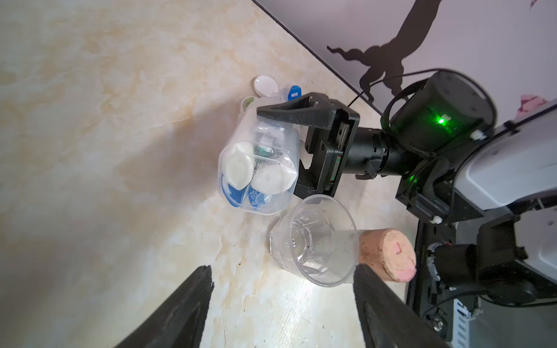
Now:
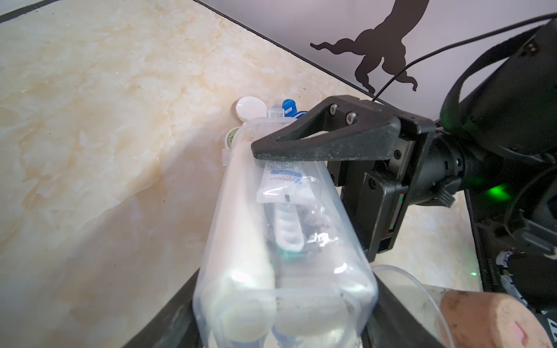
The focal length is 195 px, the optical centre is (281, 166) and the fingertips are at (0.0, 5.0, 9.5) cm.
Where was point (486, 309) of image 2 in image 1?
[381, 232]
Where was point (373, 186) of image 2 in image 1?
[323, 148]
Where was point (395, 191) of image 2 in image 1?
[334, 153]
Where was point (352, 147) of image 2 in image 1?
[309, 118]
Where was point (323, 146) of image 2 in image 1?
[294, 114]
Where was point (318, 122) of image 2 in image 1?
[300, 105]
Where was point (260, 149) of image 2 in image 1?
[260, 110]
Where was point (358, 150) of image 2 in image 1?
[312, 121]
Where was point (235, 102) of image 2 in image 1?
[254, 78]
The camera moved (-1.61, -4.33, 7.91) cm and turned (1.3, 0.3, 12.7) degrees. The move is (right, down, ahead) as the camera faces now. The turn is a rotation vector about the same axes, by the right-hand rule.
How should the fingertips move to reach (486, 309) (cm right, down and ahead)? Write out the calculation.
In image 1: (381, 232)
Lens distortion: small
Without the rotation = (381, 232) rotated by (-1.3, -0.3, -12.7) degrees = (393, 213)
Disparity in y = 213 - 309 = -96 px
Pixels from centre = 213 - 166 = 47 px
Depth = (focal length · move down - pixels from centre · move ahead) / disparity = (195 · (-4.33) - 47 · 7.91) / (-96) = (-844.35 - 371.77) / (-96) = -1216.12 / (-96) = 12.7 cm
Right of the camera ≈ 13.4 cm
Down from the camera ≈ 8.8 cm
From the fingertips = (right, down, depth) - fingertips = (13.4, 8.8, 12.7) - (0.0, 5.0, 9.5) = (13.4, 3.8, 3.2) cm
Between the fingers? no
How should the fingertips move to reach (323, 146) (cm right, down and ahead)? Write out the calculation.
In image 1: (294, 114)
Lens distortion: small, but non-square pixels can throw off triangulation
Estimated depth ≈ 11.2 cm
Right of the camera = (x - centre x) · depth / focal length = (323 - 281) · 11.2 / 195 = 2.4 cm
Down from the camera = (y - centre y) · depth / focal length = (146 - 166) · 11.2 / 195 = -1.1 cm
From the fingertips = (right, down, depth) - fingertips = (2.4, -1.1, 11.2) - (0.0, 5.0, 9.5) = (2.4, -6.1, 1.7) cm
Between the fingers? no
